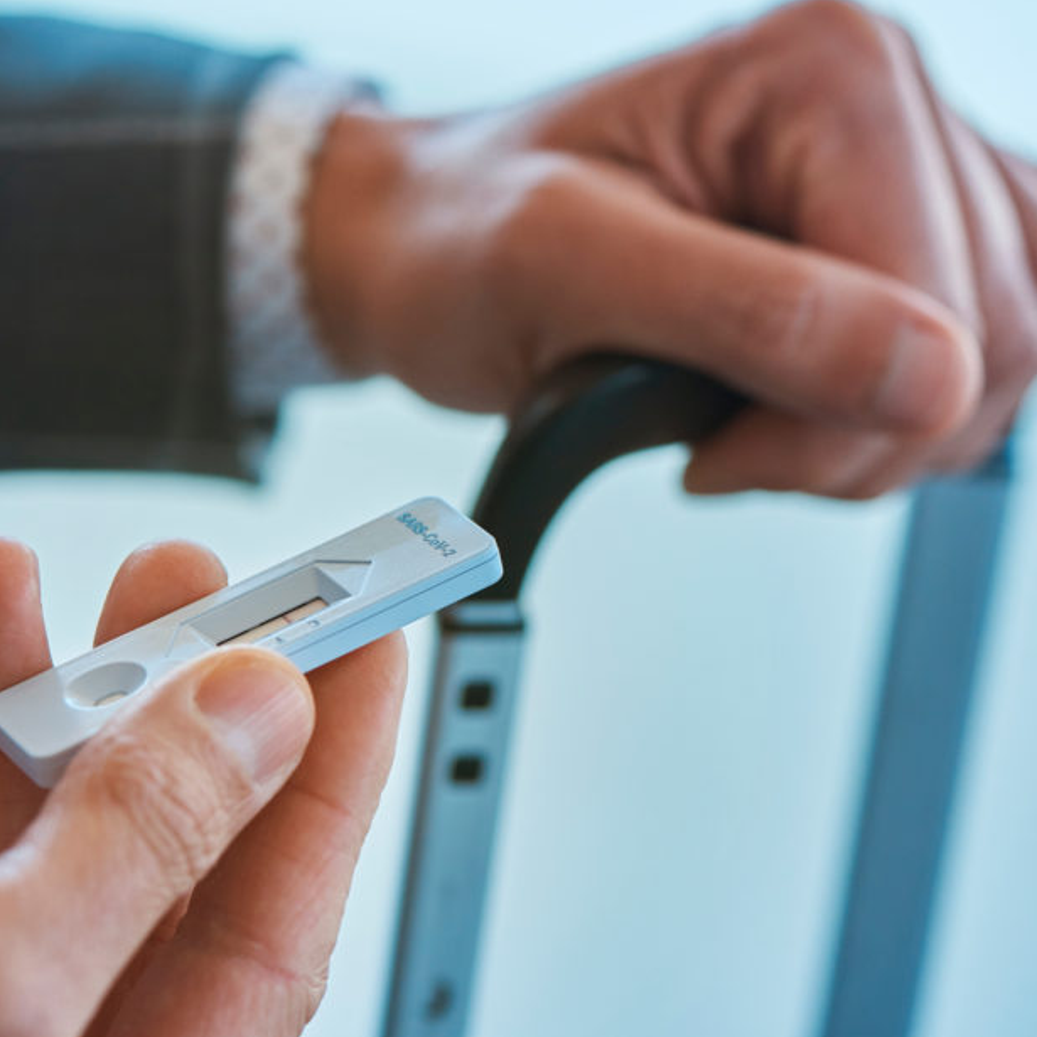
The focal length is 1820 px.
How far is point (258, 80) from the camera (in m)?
0.39
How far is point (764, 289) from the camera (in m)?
0.30
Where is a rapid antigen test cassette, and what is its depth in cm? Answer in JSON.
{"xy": [262, 617], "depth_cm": 23.5}
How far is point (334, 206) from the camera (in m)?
0.39
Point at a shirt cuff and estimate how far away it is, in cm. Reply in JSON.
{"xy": [277, 235], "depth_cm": 38.8}
